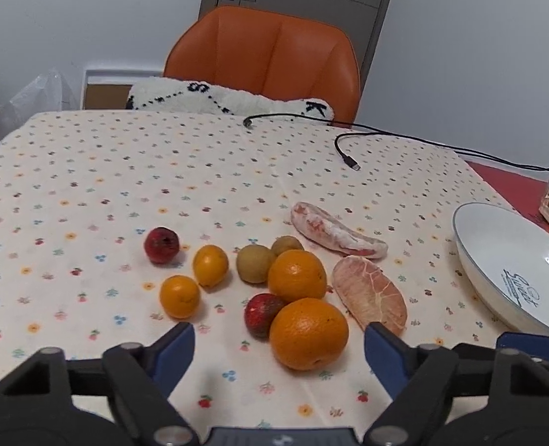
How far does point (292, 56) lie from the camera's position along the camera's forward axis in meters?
0.857

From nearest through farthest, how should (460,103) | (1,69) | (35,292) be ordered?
(35,292) < (460,103) < (1,69)

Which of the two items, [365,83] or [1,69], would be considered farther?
[365,83]

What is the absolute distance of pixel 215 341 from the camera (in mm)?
203

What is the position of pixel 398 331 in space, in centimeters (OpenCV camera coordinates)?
(8.1, 7.1, 22.4)

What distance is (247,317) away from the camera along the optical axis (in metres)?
0.206

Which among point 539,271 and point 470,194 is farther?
point 470,194

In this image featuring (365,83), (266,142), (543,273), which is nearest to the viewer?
(543,273)

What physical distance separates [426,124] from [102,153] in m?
1.327

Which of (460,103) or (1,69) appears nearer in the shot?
(460,103)

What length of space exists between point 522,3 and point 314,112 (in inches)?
33.80

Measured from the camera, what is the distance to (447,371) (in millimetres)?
80

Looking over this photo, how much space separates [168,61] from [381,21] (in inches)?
51.08

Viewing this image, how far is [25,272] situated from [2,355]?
0.222ft

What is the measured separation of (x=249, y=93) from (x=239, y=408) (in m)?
0.761

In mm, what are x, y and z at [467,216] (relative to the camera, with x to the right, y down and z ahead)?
(196, -8, 339)

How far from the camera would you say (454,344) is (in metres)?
0.235

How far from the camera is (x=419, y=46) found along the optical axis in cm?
137.6

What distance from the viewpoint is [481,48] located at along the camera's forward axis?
3.437ft

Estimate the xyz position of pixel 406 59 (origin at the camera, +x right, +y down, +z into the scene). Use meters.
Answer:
(0.586, -0.744, 1.467)

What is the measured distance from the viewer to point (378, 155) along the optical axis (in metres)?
0.515

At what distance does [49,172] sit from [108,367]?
30.3 centimetres

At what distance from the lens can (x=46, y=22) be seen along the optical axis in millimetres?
1225
